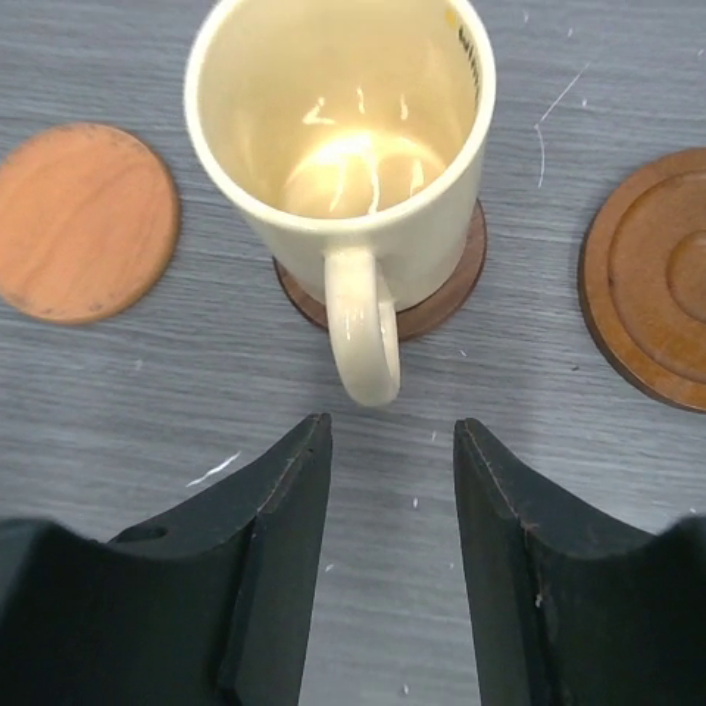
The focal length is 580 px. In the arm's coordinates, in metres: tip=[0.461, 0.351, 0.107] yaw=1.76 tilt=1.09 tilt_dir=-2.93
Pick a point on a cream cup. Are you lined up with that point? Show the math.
Cream cup: pixel (341, 140)
Going straight down, the gripper lands at: (405, 448)
Gap right in the picture ≈ -0.022 m
Gap up in the picture ≈ 0.115 m
Picture right, in the arm's axes = (cos(yaw), sin(yaw)) = (cos(1.76), sin(1.76)) = (-0.188, 0.982)
Picture up, in the arm's axes = (-sin(yaw), cos(yaw)) = (-0.982, -0.188)
Move = gap right × picture right + gap up × picture up = -0.022 × (-0.188, 0.982) + 0.115 × (-0.982, -0.188) = (-0.109, -0.043) m
Goal = tip + move = (0.461, 0.351) + (-0.109, -0.043) = (0.352, 0.308) m
Distance to move = √((-0.109)² + (-0.043)²) = 0.117 m
Lined up (within 0.02 m)? 0.117 ≥ 0.02, so no
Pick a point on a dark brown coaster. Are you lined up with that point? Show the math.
Dark brown coaster: pixel (444, 287)
Going straight down, the gripper lands at: (405, 448)
Gap right in the picture ≈ 0.017 m
Gap up in the picture ≈ 0.064 m
Picture right, in the arm's axes = (cos(yaw), sin(yaw)) = (cos(1.76), sin(1.76)) = (-0.188, 0.982)
Picture up, in the arm's axes = (-sin(yaw), cos(yaw)) = (-0.982, -0.188)
Move = gap right × picture right + gap up × picture up = 0.017 × (-0.188, 0.982) + 0.064 × (-0.982, -0.188) = (-0.066, 0.005) m
Goal = tip + move = (0.461, 0.351) + (-0.066, 0.005) = (0.395, 0.356) m
Distance to move = √((-0.066)² + 0.005²) = 0.066 m
Lined up (within 0.02 m)? 0.066 ≥ 0.02, so no
